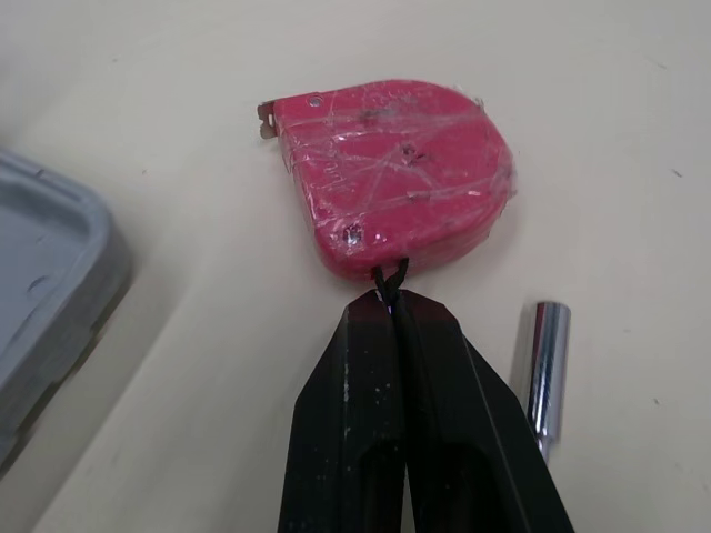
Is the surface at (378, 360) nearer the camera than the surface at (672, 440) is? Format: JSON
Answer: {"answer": true}
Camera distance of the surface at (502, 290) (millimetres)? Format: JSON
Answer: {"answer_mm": 112}
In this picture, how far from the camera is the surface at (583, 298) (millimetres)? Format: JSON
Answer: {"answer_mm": 111}
